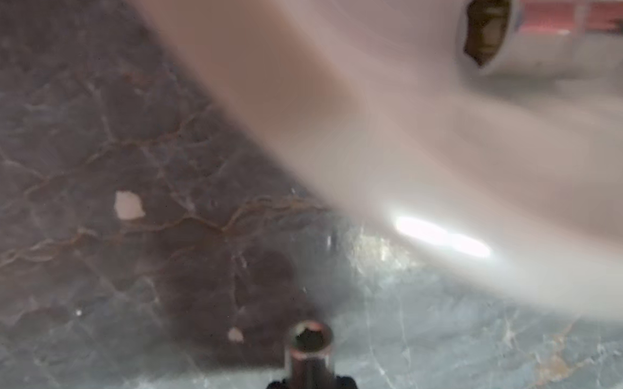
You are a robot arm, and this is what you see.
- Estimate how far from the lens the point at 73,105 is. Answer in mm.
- 78 millimeters
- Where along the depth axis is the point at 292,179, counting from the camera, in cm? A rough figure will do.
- 9 centimeters
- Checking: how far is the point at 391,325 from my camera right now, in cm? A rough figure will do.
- 11 centimeters
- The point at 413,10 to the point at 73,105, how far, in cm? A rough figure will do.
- 8 centimeters
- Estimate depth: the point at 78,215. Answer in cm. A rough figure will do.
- 9 centimeters
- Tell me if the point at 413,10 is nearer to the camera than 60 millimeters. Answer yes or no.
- no
